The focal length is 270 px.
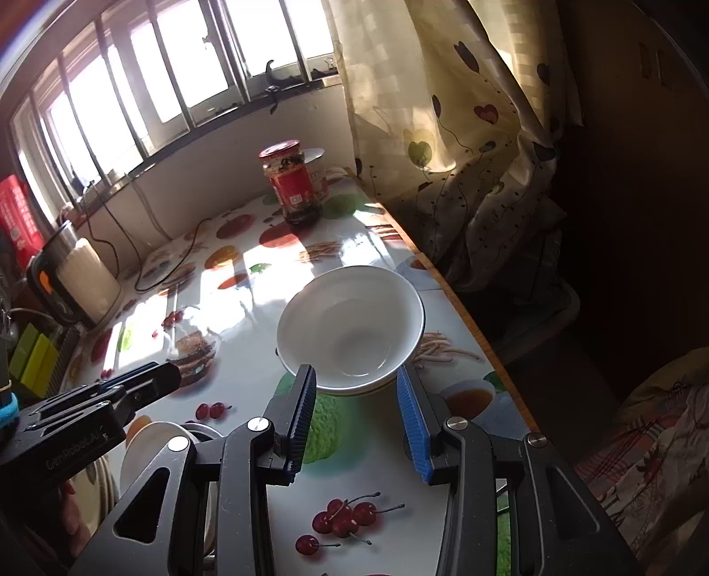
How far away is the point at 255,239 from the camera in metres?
0.438

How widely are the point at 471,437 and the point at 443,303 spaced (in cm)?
19.8

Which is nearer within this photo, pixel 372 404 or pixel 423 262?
pixel 372 404

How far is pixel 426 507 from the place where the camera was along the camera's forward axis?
143 millimetres

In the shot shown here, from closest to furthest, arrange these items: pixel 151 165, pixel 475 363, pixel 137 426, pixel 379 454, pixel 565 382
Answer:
pixel 379 454 < pixel 475 363 < pixel 137 426 < pixel 151 165 < pixel 565 382

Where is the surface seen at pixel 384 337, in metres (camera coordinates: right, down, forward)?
(0.025, 0.031, 0.223)

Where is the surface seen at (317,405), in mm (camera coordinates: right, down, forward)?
(-31, 88, 217)

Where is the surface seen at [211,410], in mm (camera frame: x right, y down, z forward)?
(-144, 111, 232)

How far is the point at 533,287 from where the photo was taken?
0.525 m

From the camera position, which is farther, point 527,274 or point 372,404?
point 527,274

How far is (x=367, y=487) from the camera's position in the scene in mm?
162

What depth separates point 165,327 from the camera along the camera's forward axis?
1.113 feet

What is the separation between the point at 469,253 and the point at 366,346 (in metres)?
0.344

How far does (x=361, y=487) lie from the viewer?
163 mm

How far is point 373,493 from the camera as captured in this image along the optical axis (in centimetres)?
15.8

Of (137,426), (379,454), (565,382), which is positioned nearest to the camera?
(379,454)

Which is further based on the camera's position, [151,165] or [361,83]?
[151,165]

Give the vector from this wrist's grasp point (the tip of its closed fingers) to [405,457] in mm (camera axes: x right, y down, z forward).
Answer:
(36, 77, 43)

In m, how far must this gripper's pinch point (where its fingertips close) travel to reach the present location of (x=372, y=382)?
0.034

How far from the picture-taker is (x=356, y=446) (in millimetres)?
186

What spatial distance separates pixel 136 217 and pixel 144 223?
30mm

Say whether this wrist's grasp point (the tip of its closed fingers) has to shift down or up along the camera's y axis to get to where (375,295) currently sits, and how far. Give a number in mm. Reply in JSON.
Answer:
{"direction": "up", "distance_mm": 41}

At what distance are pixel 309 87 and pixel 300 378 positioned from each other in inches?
24.26

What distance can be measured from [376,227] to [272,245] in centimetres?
16.3

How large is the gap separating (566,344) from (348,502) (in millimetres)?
953

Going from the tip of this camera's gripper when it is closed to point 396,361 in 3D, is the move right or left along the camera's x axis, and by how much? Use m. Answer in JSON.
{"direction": "right", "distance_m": 0.027}

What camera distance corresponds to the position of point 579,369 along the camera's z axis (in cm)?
66.3
